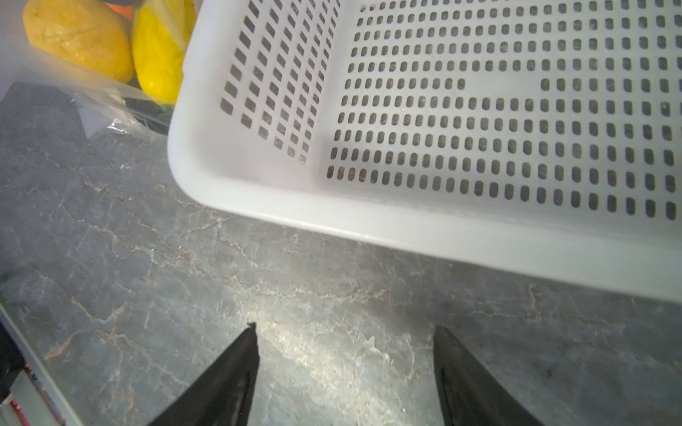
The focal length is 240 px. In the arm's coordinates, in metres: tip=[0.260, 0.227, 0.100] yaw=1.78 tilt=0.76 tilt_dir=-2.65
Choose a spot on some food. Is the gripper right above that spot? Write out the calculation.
Food: at (76, 30)
Where the gripper would land: (372, 309)
Error right in the picture ≈ -0.166 m
Error up in the picture ≈ 0.163 m
Picture right, in the arm's axes = (cos(yaw), sin(yaw)) = (cos(1.78), sin(1.78)) = (-0.208, 0.978)
Picture up, in the arm's axes = (-sin(yaw), cos(yaw)) = (-0.978, -0.208)
Move = error right · picture right + error up · picture up = -0.166 · (-0.208, 0.978) + 0.163 · (-0.978, -0.208) = (-0.125, -0.196) m
Goal = tip + move = (0.260, 0.227) + (-0.125, -0.196) = (0.135, 0.031) m
Length of the move = √((-0.125)² + (-0.196)²) = 0.232 m
Lined up (within 0.02 m)? 0.232 ≥ 0.02, so no
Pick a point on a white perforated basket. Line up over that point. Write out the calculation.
White perforated basket: at (470, 130)
Where the gripper would land: (372, 309)
Error right in the picture ≈ 0.080 m
Error up in the picture ≈ 0.124 m
Picture right, in the arm's axes = (cos(yaw), sin(yaw)) = (cos(1.78), sin(1.78)) = (-0.208, 0.978)
Picture up, in the arm's axes = (-sin(yaw), cos(yaw)) = (-0.978, -0.208)
Move = error right · picture right + error up · picture up = 0.080 · (-0.208, 0.978) + 0.124 · (-0.978, -0.208) = (-0.138, 0.052) m
Goal = tip + move = (0.260, 0.227) + (-0.138, 0.052) = (0.122, 0.279) m
Length of the move = √((-0.138)² + 0.052²) = 0.147 m
Already lined up (within 0.02 m)? 0.147 ≥ 0.02, so no
